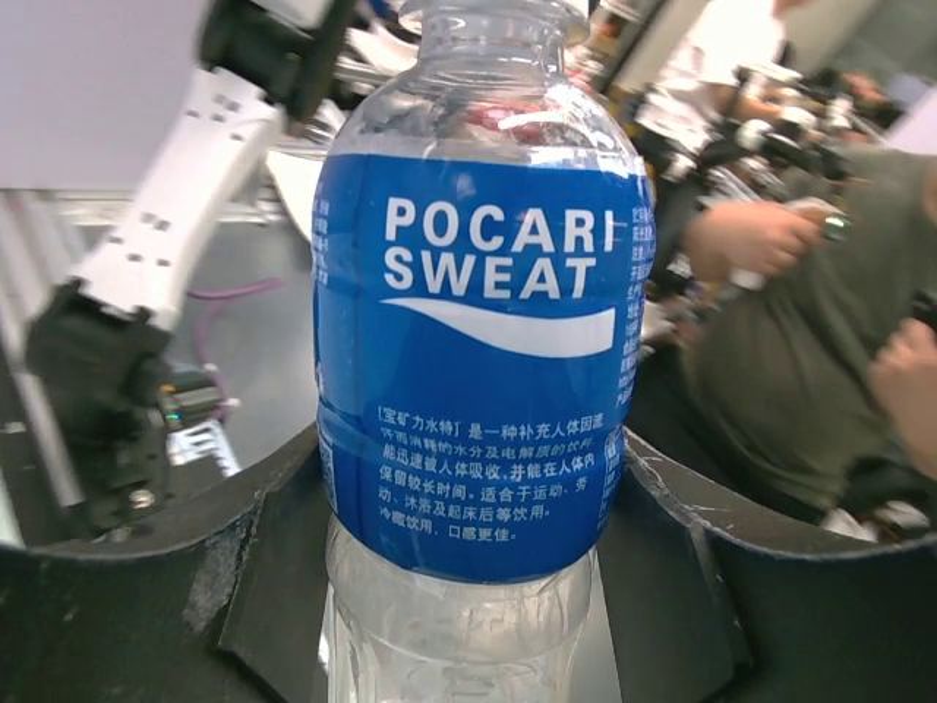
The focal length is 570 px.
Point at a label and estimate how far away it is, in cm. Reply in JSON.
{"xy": [483, 397], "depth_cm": 8.6}
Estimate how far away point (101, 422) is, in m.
0.44
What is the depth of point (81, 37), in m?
0.53
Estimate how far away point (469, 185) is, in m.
0.08
